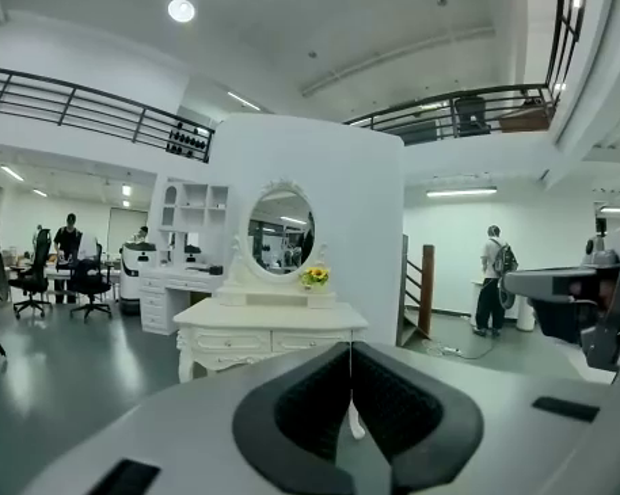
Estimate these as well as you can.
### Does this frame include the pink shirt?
no

### depth of the dressing table at pixel (272, 327)
Measure in m. Number only. Not visible? Then just say 'missing'.
0.96

